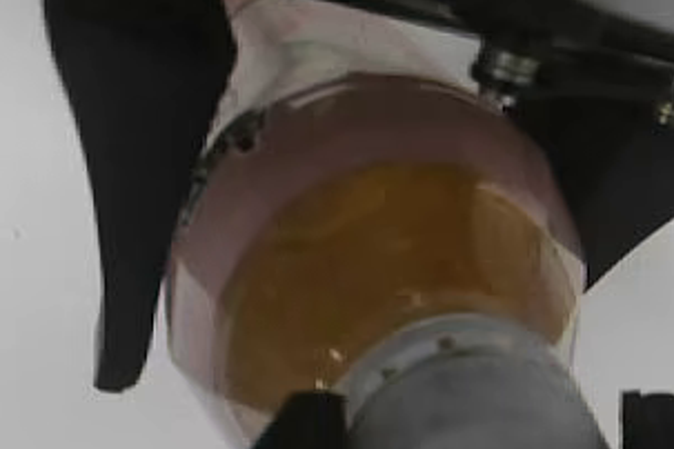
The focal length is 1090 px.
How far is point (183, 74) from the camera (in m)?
0.148
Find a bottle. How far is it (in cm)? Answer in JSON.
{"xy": [374, 250], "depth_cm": 13.8}
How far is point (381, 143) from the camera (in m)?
0.148
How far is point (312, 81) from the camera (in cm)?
16.4
